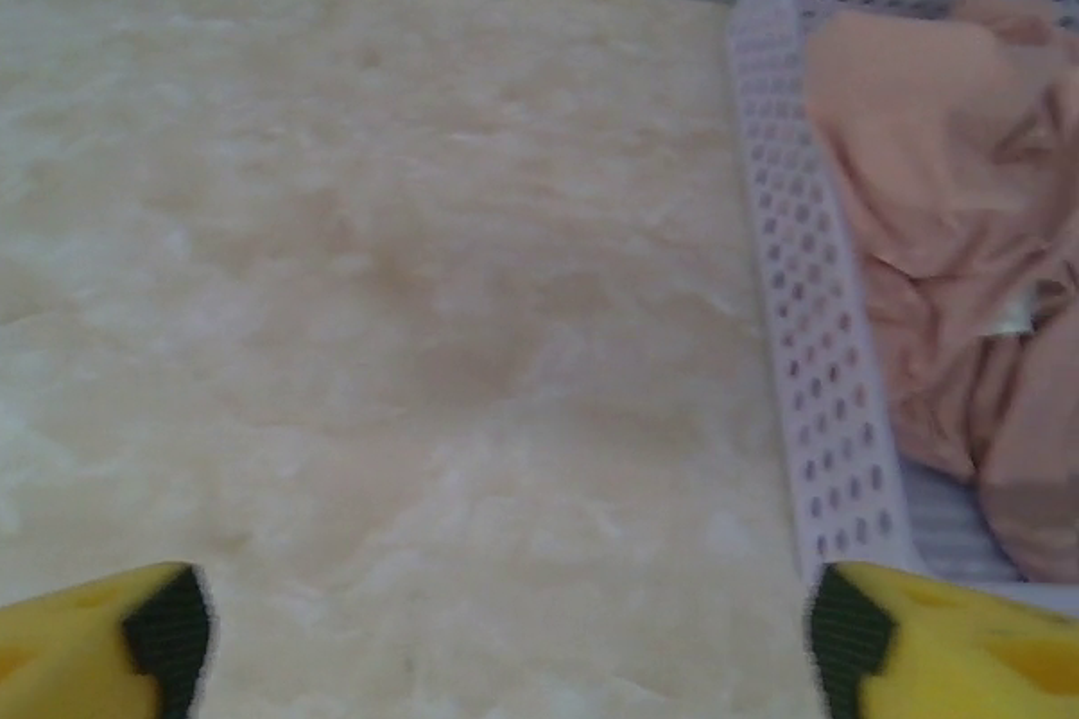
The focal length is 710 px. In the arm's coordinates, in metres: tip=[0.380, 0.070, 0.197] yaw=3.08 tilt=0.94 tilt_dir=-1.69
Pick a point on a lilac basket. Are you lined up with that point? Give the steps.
Lilac basket: at (812, 345)
Where the gripper would land, going straight down: (467, 665)
Gap right in the image ≈ 0.134 m
Gap up in the image ≈ 0.113 m
Image right, in the arm's axes = (cos(yaw), sin(yaw)) = (cos(3.08), sin(3.08)) = (-0.998, 0.062)
Image up, in the arm's axes = (-sin(yaw), cos(yaw)) = (-0.062, -0.998)
Move = gap right * image right + gap up * image up = 0.134 * (-0.998, 0.062) + 0.113 * (-0.062, -0.998) = (-0.141, -0.104) m
Goal = tip + move = (0.380, 0.070) + (-0.141, -0.104) = (0.239, -0.034) m
Distance to move = sqrt((-0.141)^2 + (-0.104)^2) = 0.175 m
Lined up (within 0.02 m)? 0.175 >= 0.02, so no
